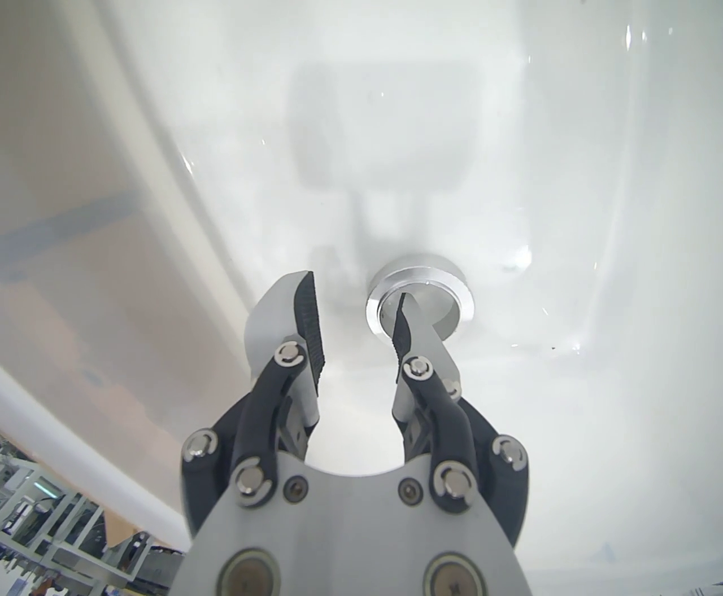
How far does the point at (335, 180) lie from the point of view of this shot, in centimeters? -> About 12.9 cm
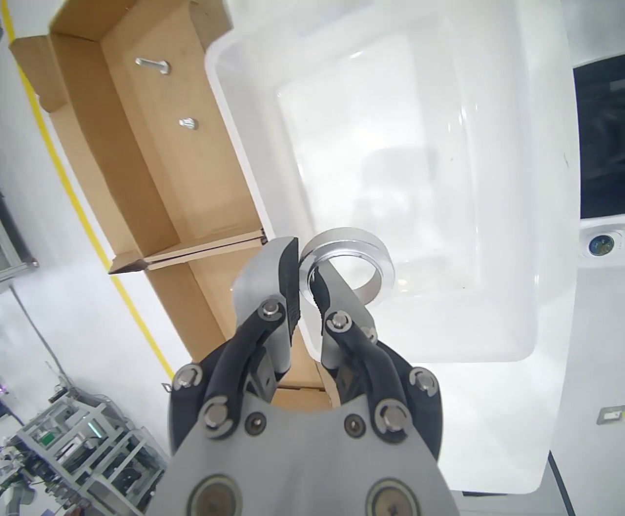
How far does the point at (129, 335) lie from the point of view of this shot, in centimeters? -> About 193.4 cm
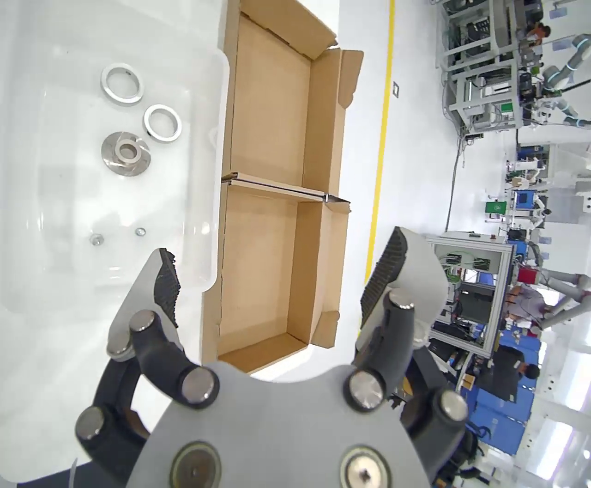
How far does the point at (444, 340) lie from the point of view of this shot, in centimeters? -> About 257.4 cm
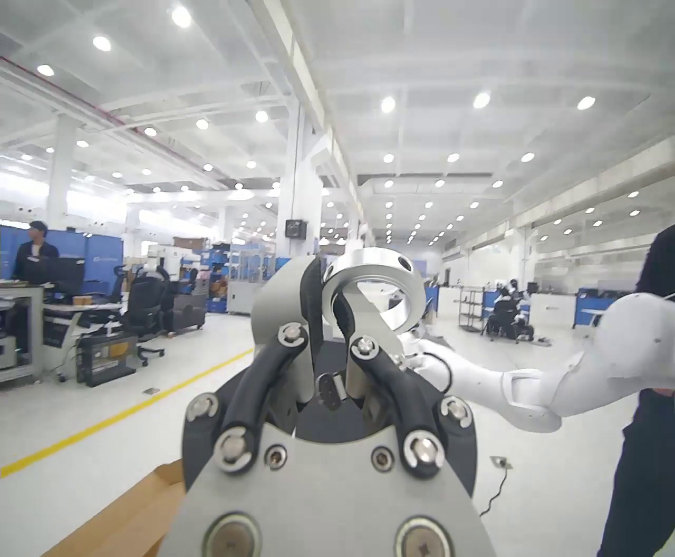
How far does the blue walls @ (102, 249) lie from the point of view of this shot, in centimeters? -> About 543.7 cm
